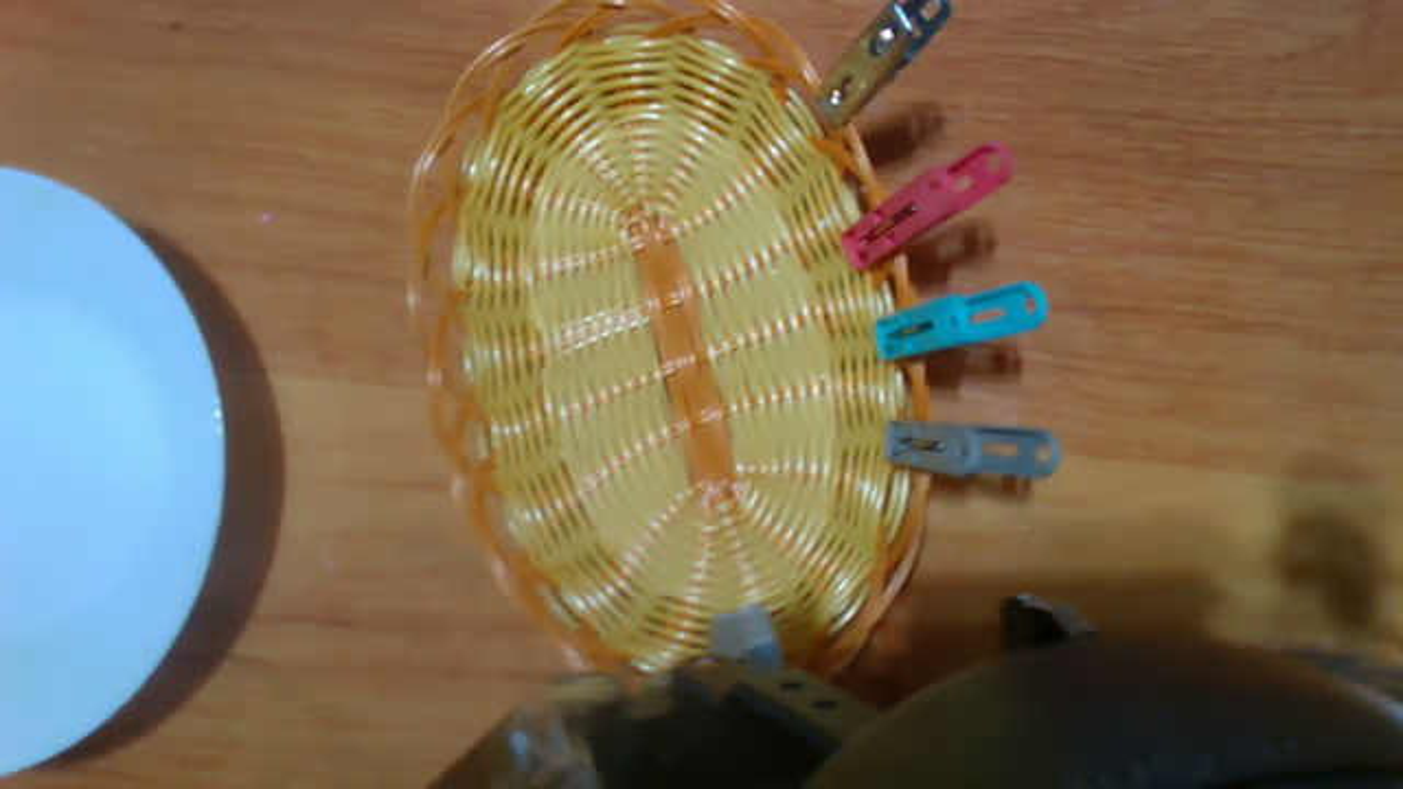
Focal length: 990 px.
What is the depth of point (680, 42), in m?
0.307
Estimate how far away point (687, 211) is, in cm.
32.4
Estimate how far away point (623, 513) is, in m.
0.320
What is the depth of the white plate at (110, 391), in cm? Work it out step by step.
Actual size ~ 16.3 cm
Opposite edges: (111, 215), (111, 715)
Size in the image = 715 - 215 = 500 px
Distance = focal length * actual size / size in the image = 990 * 16.3 / 500 = 32.3 cm
